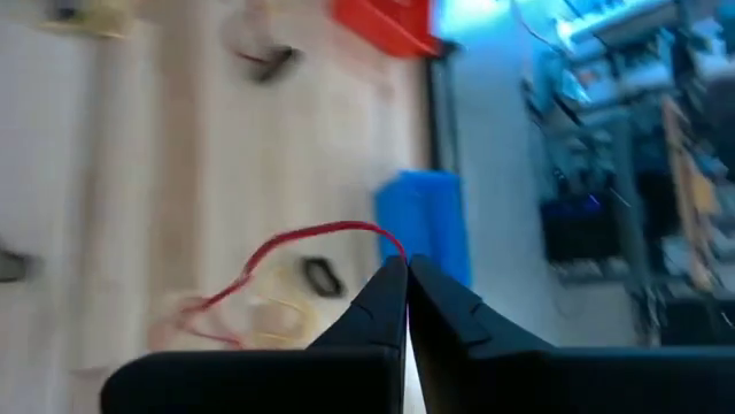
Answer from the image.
The range offset of the blue basket at column 419, row 230 beyond point column 33, row 27 is 24.9 cm.
Point column 340, row 83 is at a depth of 46.1 cm.
The camera depth at point column 85, row 235 is 26.8 cm.
Measured from the camera, the farther of point column 80, row 340 and point column 402, row 102 is point column 402, row 102.
From point column 340, row 83 to the blue basket at column 419, row 230 it is 21.9 cm.
